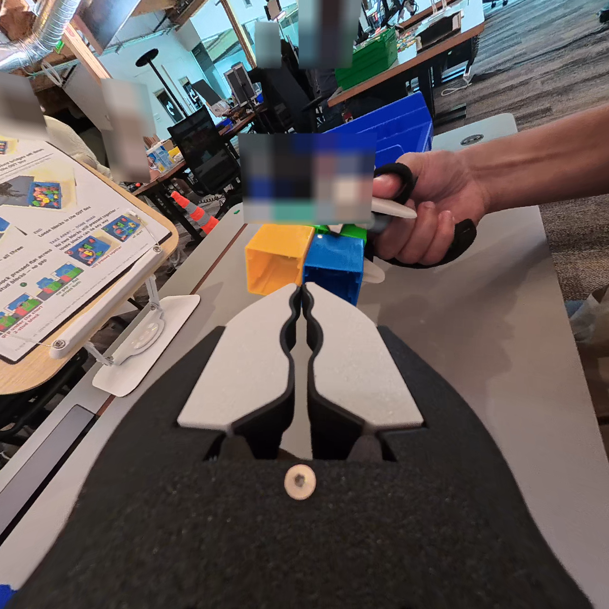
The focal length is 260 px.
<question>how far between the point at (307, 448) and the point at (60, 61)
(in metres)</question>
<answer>7.735 m</answer>
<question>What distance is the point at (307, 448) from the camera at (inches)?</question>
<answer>9.4 in</answer>
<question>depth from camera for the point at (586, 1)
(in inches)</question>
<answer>102.7 in</answer>
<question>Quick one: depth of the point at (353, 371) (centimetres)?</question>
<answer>7.7 cm</answer>
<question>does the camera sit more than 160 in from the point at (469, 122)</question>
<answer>no</answer>
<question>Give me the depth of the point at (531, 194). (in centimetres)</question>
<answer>23.5 cm</answer>
